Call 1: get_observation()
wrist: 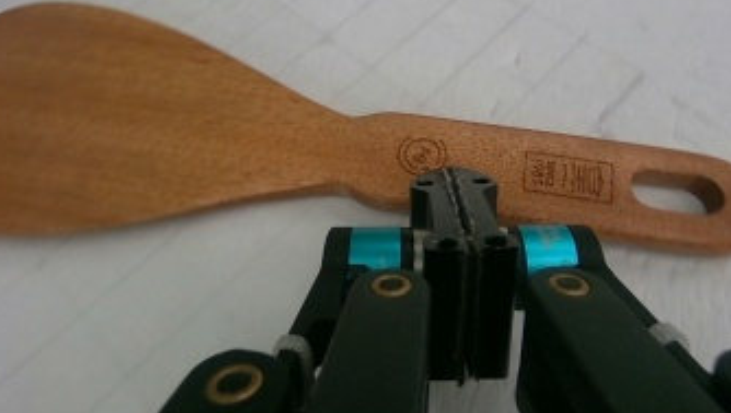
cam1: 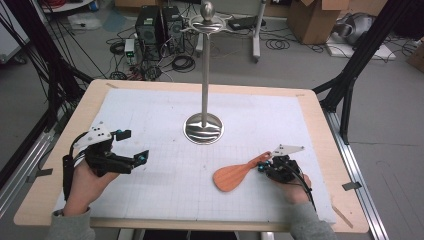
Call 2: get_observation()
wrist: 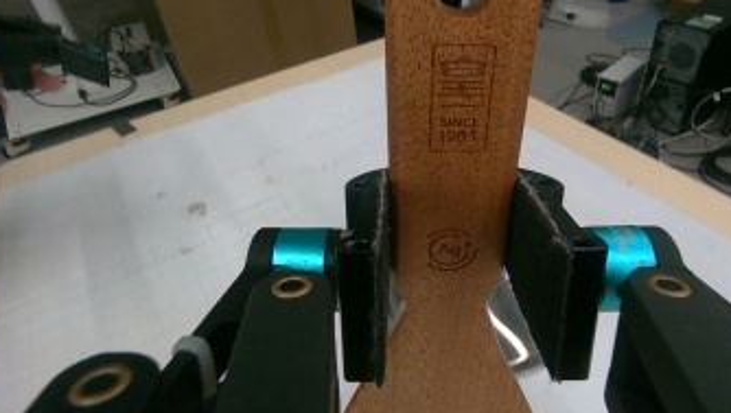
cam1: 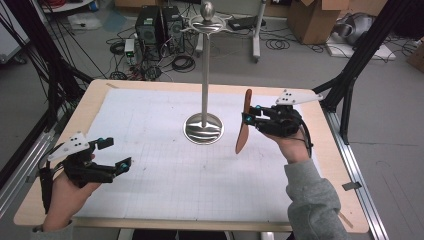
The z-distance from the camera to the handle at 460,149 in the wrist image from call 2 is 8.6 cm.
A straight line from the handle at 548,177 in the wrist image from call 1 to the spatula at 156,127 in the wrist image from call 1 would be 9.1 cm long.
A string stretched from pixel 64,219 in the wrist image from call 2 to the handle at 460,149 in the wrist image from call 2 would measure 49.6 cm.
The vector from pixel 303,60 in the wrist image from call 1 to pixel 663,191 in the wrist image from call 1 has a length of 10.3 cm.
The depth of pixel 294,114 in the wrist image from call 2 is 58.3 cm.
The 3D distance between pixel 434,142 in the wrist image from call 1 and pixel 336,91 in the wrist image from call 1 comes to 4.3 cm.
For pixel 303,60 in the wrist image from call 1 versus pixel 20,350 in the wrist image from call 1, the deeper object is pixel 303,60 in the wrist image from call 1.
